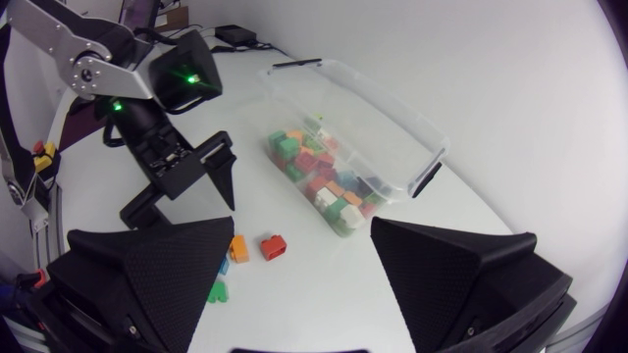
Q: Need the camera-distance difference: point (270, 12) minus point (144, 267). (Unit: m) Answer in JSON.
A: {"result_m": 0.782}
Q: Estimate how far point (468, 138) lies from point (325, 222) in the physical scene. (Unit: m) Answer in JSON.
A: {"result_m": 0.450}
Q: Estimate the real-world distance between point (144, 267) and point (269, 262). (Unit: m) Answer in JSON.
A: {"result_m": 0.289}
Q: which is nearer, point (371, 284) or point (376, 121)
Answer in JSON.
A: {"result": "point (371, 284)"}
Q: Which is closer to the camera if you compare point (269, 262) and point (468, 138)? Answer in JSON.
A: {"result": "point (269, 262)"}
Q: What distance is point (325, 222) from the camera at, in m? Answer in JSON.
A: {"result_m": 0.369}
